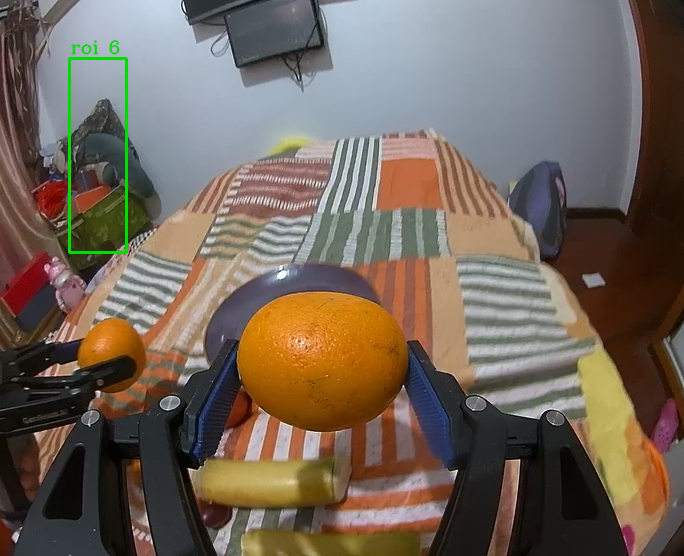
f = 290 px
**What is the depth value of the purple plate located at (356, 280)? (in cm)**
33.6 centimeters.

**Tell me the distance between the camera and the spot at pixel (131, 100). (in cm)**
104.0 centimeters.

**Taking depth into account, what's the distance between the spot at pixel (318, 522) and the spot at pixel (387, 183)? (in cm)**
51.6 centimeters.

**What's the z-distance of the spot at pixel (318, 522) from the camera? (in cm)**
14.6 centimeters.

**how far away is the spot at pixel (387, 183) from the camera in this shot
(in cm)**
52.0 centimeters.

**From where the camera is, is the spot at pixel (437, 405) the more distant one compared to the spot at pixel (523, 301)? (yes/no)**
No.

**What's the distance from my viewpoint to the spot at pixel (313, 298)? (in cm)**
10.4 centimeters.

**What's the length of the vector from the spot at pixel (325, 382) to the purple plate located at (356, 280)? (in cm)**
25.4 centimeters.

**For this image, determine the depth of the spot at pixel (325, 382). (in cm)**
8.4 centimeters.

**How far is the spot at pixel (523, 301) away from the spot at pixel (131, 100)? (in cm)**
182.8 centimeters.

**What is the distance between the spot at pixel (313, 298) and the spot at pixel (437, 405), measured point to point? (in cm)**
5.6 centimeters.

